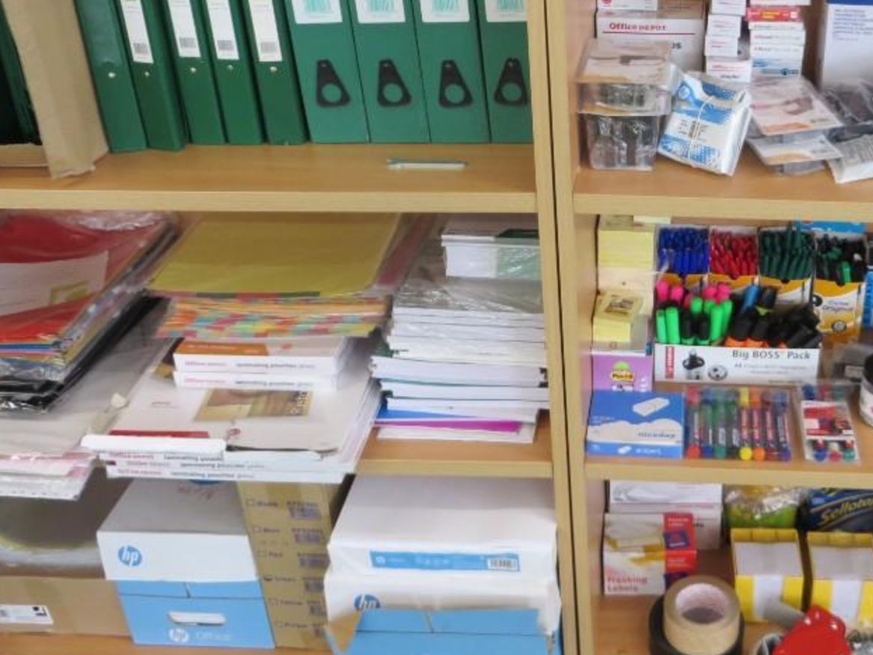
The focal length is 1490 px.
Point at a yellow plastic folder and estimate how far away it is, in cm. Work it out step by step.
Location: (277, 254)
Edge pixels: (153, 278), (389, 246)
Apparent size = √((389 − 153)² + (278 − 246)²) = 238 px
Physical size ≈ 26.2 cm
Distance from the camera = focal length × physical size ÷ apparent size = 1490 × 26.2 ÷ 238 = 164.0 cm
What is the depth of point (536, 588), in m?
1.64
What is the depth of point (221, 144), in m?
1.53
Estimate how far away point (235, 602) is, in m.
1.76
